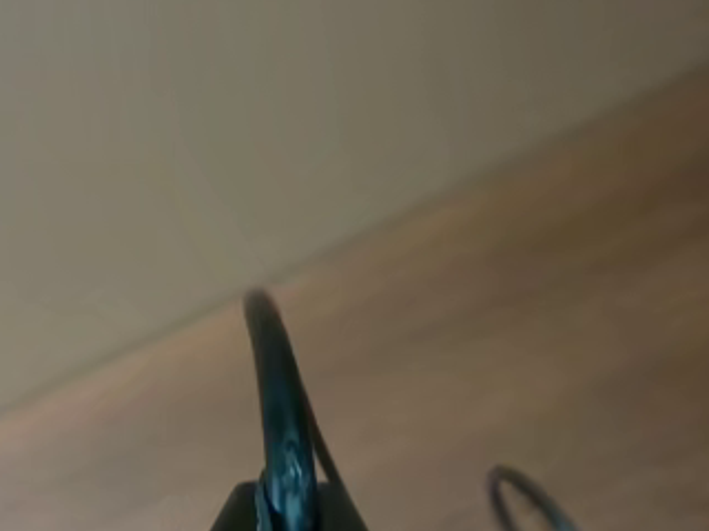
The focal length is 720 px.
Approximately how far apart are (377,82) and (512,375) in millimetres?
198

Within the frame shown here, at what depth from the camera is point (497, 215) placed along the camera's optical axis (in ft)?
1.741

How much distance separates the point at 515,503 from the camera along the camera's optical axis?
0.383m

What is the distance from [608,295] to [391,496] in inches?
7.08

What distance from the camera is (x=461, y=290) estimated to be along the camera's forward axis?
494 millimetres

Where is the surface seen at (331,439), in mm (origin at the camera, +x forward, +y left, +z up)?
(445, 15, -107)

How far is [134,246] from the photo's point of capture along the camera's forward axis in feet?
1.554

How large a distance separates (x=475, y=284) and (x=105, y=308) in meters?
0.258

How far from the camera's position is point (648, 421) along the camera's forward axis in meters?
0.390

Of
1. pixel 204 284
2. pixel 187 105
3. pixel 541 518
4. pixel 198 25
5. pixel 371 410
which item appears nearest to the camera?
pixel 541 518

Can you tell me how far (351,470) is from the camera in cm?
42.6

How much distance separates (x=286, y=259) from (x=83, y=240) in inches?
5.63

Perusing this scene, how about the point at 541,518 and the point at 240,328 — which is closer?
the point at 541,518

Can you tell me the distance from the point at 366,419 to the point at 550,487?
116mm

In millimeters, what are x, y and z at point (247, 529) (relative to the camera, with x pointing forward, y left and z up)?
(77, 12, -28)

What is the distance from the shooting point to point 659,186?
1.639 feet

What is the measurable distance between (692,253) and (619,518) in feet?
0.583

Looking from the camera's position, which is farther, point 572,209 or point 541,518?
point 572,209

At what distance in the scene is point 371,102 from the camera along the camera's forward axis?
0.462 meters

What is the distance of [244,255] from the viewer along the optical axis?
505mm

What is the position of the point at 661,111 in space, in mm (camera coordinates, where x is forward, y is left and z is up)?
(535, -219, 111)

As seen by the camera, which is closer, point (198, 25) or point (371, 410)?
point (198, 25)

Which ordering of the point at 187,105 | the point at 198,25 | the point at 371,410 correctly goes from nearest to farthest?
the point at 198,25, the point at 187,105, the point at 371,410
